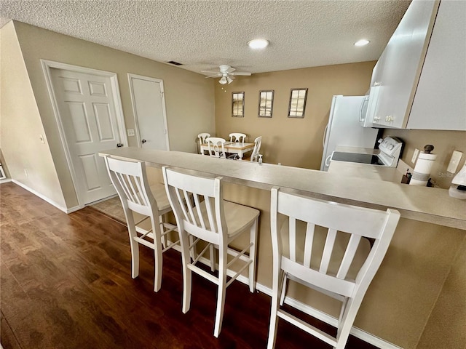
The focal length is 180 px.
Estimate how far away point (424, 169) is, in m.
1.053
